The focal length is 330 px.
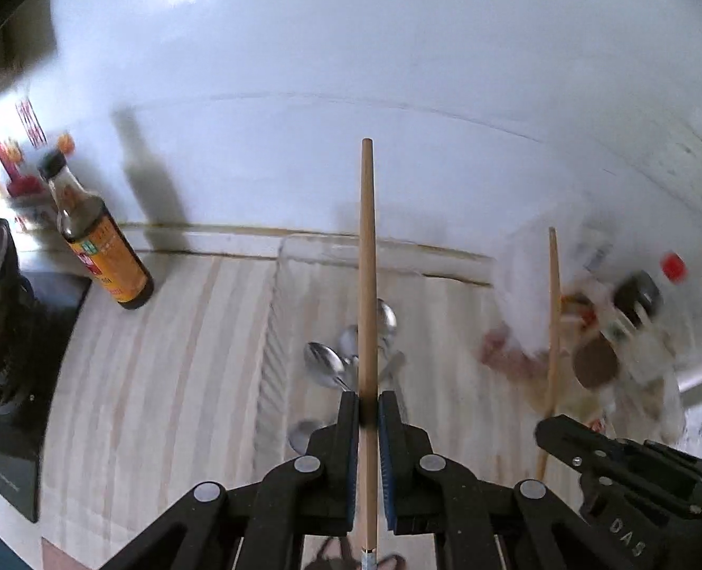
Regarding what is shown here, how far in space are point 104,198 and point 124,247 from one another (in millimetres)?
120

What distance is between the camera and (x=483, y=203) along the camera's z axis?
12.52 inches

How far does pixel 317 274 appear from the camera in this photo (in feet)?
1.334

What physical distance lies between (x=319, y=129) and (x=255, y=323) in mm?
227

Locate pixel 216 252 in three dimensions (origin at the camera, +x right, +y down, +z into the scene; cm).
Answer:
(-18.3, -4.7, 41.4)

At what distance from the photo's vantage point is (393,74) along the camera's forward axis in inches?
8.42

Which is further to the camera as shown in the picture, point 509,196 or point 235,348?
point 235,348

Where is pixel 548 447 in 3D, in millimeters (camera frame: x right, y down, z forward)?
(117, 94, 148)

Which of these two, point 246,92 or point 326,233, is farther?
point 326,233

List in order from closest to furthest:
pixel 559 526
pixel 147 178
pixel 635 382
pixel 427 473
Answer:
pixel 559 526
pixel 427 473
pixel 635 382
pixel 147 178

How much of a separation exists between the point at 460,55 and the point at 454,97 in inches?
1.58

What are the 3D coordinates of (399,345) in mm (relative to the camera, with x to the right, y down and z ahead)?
(56, 70, 365)

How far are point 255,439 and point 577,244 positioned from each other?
38.5cm

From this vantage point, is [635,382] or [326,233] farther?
[326,233]

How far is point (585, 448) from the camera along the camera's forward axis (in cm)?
12.9

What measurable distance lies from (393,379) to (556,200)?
27.1 centimetres

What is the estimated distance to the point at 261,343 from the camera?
13.98 inches

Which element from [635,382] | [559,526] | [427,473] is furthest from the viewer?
[635,382]

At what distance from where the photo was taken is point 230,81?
0.224 metres

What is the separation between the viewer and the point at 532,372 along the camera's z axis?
336 millimetres

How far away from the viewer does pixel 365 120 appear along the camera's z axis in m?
0.256

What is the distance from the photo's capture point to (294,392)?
328 millimetres

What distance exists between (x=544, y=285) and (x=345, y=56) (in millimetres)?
275
